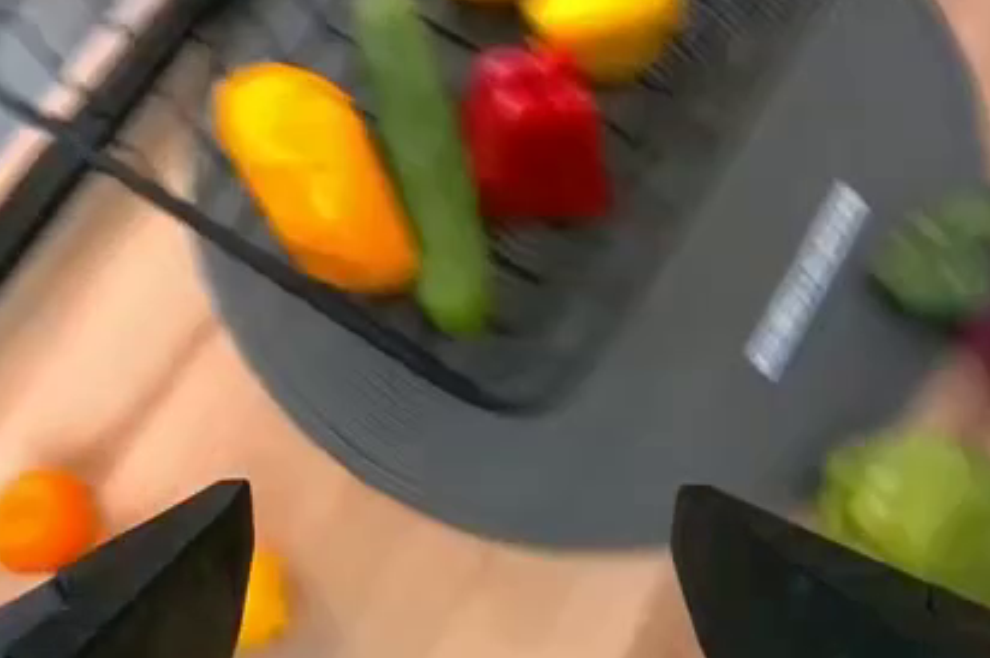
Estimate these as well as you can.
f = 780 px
Question: how far left right up down to get on the red pepper at 529,104
I need it in m. Reply in plain English.
Answer: You'd go 0.035 m to the right and 0.055 m up.

Question: tool tip to the cucumber at 416,114, in tool frame
I need it in m. Reply in plain English.
Answer: It needs 0.008 m to the left, 0.052 m up and 0.252 m forward.

Question: Tell me how far the end effector's fingertips are from the orange fruit at 44,519. I need it in m. Reply in plain English.
Answer: About 0.259 m from the orange fruit at 44,519.

Question: How far does the camera sit from the red pepper at 529,104? I need it in m. Reply in plain English.
Answer: Roughly 0.295 m from the viewpoint.

